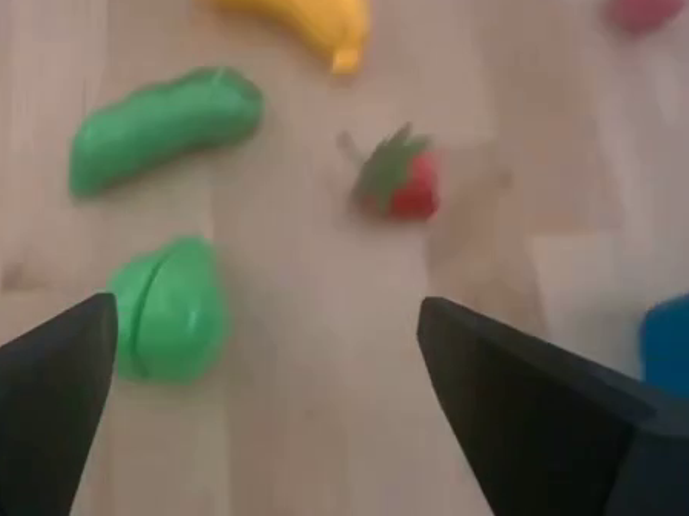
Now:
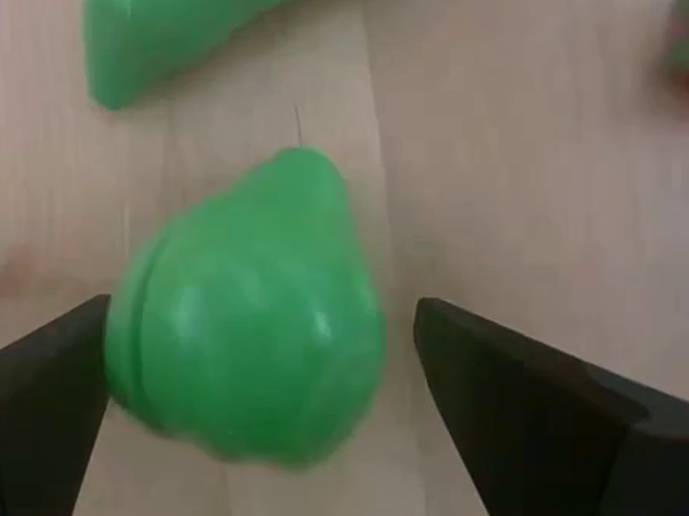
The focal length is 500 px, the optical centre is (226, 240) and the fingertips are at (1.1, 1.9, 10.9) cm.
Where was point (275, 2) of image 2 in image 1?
[159, 158]
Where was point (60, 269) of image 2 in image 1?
[38, 277]
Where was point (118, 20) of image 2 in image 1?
[86, 158]
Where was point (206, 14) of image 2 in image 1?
[124, 159]
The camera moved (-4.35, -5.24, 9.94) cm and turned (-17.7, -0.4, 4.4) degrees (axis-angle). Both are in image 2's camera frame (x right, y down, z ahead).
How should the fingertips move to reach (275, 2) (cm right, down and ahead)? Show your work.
Match in image 1: (159, 158)
Lens distortion: small
Corrected for the turn = (159, 158) rotated by (17.7, 0.4, -4.4) degrees = (143, -8)
Disparity in x = 143 - 275 = -132 px
Pixels from centre = 143 - 226 = -83 px
Depth = (focal length * move right - pixels from centre * move ahead) / disparity = (500 * (-4.35) - (-83) * 9.94) / (-132) = (-2175 - (-825.02)) / (-132) = -1349.98 / (-132) = 10.2 cm
Right of the camera = (x - centre x) * depth / focal length = (275 - 226) * 10.2 / 500 = 1.0 cm
Down from the camera = (y - centre y) * depth / focal length = (2 - 240) * 10.2 / 500 = -4.9 cm
Offset = (right, down, depth) - fingertips = (1.0, -4.9, 10.2) - (1.1, 1.9, 10.9) = (-0.1, -6.8, -0.7) cm
Is that point where the fingertips would close? no
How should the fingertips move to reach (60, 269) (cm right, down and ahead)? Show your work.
Match in image 1: (38, 277)
Lens distortion: small
Corrected for the turn = (38, 277) rotated by (17.7, 0.4, -4.4) degrees = (36, 135)
Disparity in y = 135 - 269 = -134 px
Pixels from centre = 135 - 240 = -105 px
Depth = (focal length * move down - pixels from centre * move ahead) / disparity = (500 * (-5.24) - (-105) * 9.94) / (-134) = (-2620 - (-1043.7)) / (-134) = -1576.3 / (-134) = 11.8 cm
Right of the camera = (x - centre x) * depth / focal length = (60 - 226) * 11.8 / 500 = -3.9 cm
Down from the camera = (y - centre y) * depth / focal length = (269 - 240) * 11.8 / 500 = 0.7 cm
Offset = (right, down, depth) - fingertips = (-3.9, 0.7, 11.8) - (1.1, 1.9, 10.9) = (-5.0, -1.2, 0.9) cm
Is that point where the fingertips would close? maybe
